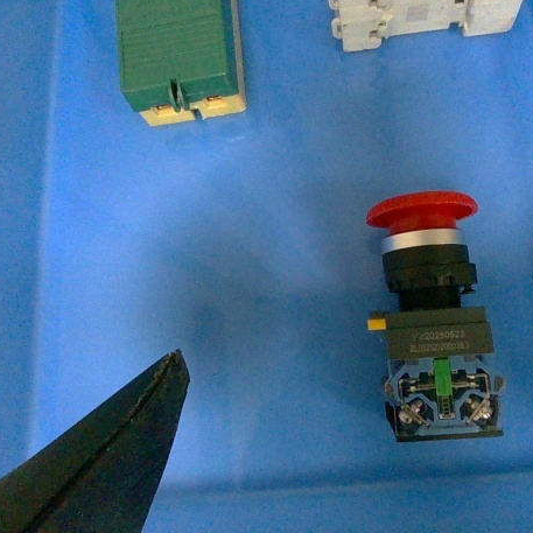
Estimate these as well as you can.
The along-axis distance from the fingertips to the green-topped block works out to 0.119 m.
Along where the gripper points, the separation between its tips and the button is 0.036 m.
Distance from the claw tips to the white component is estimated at 0.152 m.
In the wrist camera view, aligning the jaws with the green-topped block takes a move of 0.065 m to the left and 0.052 m up.
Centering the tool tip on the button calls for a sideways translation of 0.026 m to the right.
